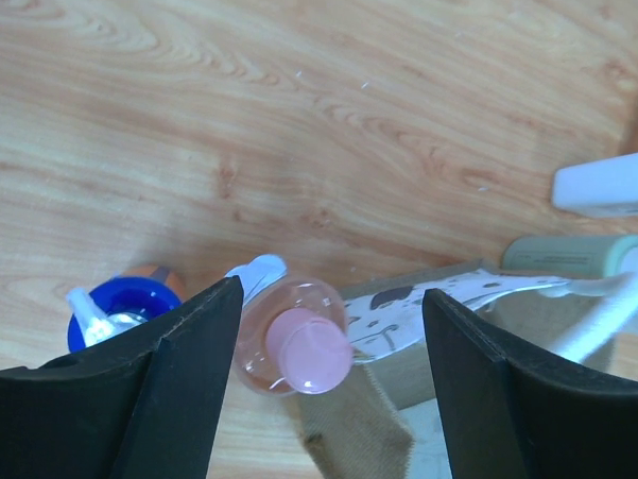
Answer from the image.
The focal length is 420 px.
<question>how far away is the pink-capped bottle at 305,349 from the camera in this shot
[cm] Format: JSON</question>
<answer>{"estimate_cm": 16.3}</answer>
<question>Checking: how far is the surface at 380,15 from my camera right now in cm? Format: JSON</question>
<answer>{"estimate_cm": 39.8}</answer>
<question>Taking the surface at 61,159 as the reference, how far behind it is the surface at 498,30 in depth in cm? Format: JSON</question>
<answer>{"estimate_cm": 12.5}</answer>
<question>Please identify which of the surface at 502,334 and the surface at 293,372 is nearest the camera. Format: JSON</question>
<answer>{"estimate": "surface at 502,334"}</answer>
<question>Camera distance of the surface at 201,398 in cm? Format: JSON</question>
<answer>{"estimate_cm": 10.7}</answer>
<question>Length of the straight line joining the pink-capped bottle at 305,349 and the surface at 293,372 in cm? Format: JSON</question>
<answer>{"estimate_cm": 1.0}</answer>
